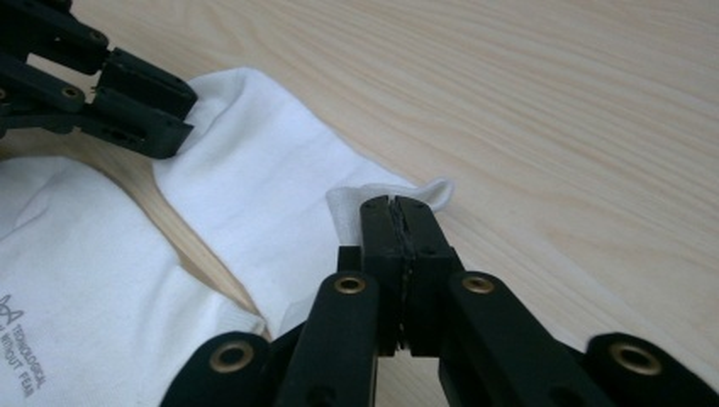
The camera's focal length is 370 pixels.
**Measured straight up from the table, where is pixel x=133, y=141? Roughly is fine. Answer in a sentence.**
Pixel x=133, y=141 is 0.02 m above the table.

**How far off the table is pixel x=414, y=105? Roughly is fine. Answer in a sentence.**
Pixel x=414, y=105 is 0.00 m above the table.

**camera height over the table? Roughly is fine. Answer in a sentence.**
The lens's height over the table is 0.14 m.

